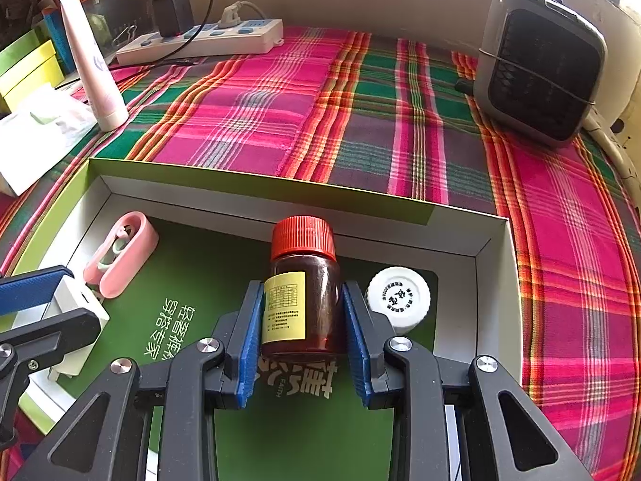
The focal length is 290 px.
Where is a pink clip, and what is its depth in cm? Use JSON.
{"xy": [132, 238], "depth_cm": 14.1}
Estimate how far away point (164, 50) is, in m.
0.32
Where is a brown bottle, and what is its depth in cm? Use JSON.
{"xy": [303, 318], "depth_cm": 9.3}
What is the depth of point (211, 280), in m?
0.14
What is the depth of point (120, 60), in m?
0.34
